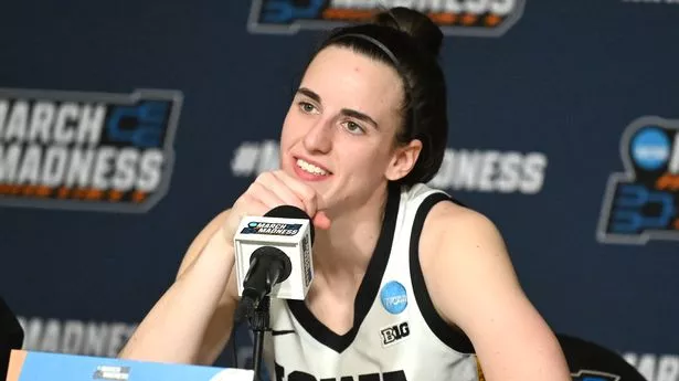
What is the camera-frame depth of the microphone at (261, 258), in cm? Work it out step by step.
Opposite edges: (279, 205), (278, 298)
True size parallel to the image plane ≈ 10.0 cm
Size in pixels = √((279 - 278)² + (298 - 205)²) = 93 px
Focal length ≈ 3960 px
Depth = focal length × true size / size in pixels = 3960 × 10.0 / 93 = 425.8 cm
